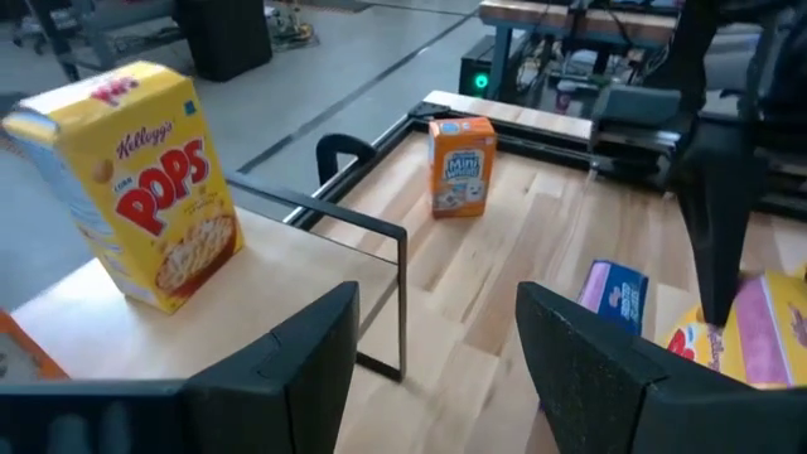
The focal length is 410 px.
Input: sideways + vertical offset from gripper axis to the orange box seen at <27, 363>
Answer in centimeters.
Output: The alignment correction needed for the orange box seen at <27, 363> in the end effector's frame is 18.5 centimeters left and 6.6 centimeters down.
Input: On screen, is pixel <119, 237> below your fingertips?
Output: No.
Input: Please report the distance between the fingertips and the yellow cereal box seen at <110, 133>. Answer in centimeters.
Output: It measures 17.7 centimeters.
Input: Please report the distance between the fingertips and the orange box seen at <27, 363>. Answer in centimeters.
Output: It measures 20.5 centimeters.
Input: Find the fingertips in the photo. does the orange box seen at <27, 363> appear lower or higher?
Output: The orange box seen at <27, 363> is lower in the photo.
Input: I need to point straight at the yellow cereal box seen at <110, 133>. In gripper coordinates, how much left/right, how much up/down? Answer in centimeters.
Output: Move the gripper 14.7 centimeters left and 3.4 centimeters up.
